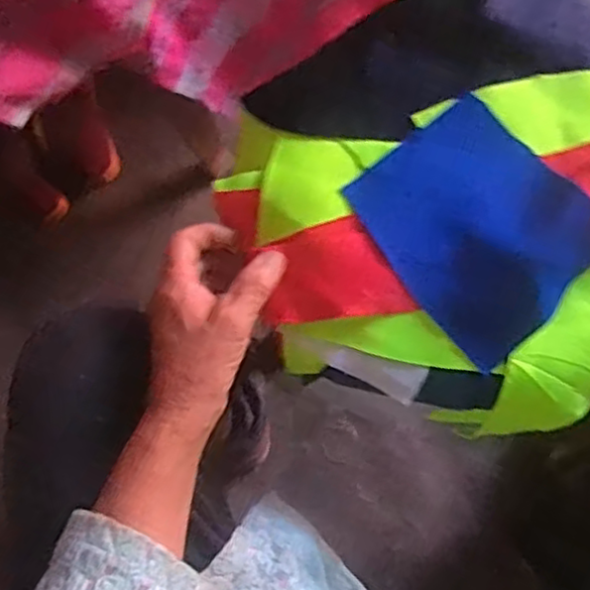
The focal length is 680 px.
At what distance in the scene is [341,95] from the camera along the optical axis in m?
0.466

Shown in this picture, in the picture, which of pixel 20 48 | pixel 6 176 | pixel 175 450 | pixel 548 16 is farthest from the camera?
pixel 6 176

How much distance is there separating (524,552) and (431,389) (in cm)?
45.0

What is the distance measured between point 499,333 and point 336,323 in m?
0.103

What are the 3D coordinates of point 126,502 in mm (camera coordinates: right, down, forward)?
(-92, 113, 390)

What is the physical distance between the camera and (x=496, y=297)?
0.424m

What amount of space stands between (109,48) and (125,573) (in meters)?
0.399

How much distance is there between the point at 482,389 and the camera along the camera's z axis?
428 mm

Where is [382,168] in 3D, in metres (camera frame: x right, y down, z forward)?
(0.058, -0.085, 0.449)

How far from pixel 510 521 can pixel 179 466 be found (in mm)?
525

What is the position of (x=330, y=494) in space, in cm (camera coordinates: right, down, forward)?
(4.5, 24.3, 84.9)

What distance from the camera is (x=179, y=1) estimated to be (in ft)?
1.951

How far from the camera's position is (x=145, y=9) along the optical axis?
560mm

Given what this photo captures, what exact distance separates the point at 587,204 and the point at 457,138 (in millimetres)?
94

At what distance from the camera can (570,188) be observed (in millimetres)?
414

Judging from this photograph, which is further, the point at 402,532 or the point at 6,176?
the point at 6,176

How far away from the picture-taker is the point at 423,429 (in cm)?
83.4

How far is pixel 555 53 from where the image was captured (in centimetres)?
43.9

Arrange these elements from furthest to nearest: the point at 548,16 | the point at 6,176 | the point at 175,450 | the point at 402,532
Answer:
the point at 6,176 > the point at 402,532 > the point at 548,16 > the point at 175,450

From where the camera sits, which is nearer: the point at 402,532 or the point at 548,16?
the point at 548,16

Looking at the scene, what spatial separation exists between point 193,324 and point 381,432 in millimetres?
487

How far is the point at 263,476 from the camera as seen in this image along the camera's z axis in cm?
84.6

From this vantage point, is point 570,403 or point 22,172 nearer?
point 570,403
